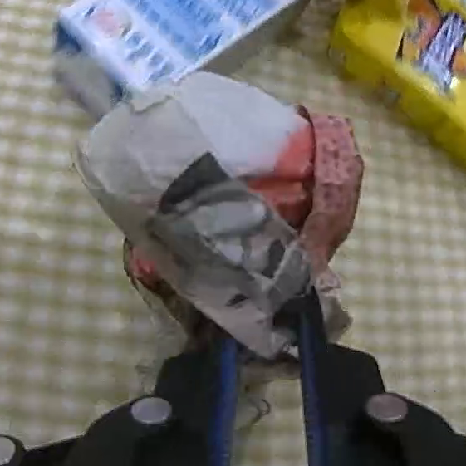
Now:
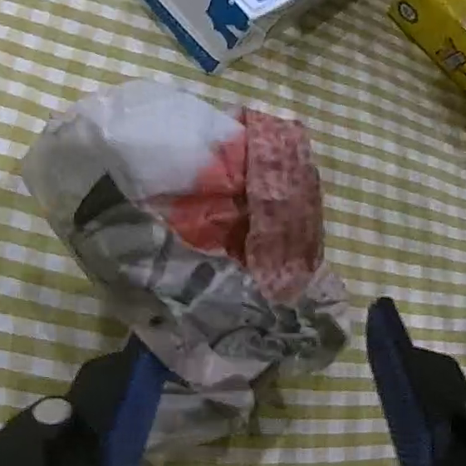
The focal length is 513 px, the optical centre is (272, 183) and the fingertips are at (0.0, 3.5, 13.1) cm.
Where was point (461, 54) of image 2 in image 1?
[392, 90]
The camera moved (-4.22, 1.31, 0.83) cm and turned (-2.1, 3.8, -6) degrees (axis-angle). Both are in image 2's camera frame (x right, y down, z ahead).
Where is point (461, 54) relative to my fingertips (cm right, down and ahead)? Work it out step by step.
In image 1: (392, 90)
Lens distortion: too large to triangulate
Depth ≈ 22.0 cm
Right of the camera ≈ 8.7 cm
Down from the camera ≈ -5.9 cm
Offset = (right, down, depth) − fingertips = (8.7, -5.9, 22.0) − (0.0, 3.5, 13.1) = (8.7, -9.4, 8.9) cm
Would closing now pinch that exact spot? no
